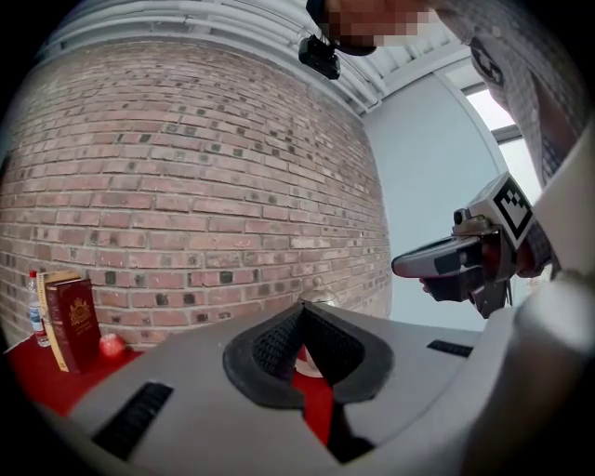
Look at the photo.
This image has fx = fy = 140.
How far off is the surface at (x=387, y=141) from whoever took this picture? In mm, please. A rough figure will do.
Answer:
1153 mm.
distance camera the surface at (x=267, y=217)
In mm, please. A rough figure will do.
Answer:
519 mm.
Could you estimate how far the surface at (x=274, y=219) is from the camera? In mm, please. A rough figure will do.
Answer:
538 mm.
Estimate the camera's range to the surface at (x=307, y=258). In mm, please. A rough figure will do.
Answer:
603 mm.
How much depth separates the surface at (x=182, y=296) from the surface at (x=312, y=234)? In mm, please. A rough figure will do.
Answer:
314 mm.
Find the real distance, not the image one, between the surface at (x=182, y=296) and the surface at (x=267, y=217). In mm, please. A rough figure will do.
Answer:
386 mm.
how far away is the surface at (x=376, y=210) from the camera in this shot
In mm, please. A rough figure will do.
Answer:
1088 mm.
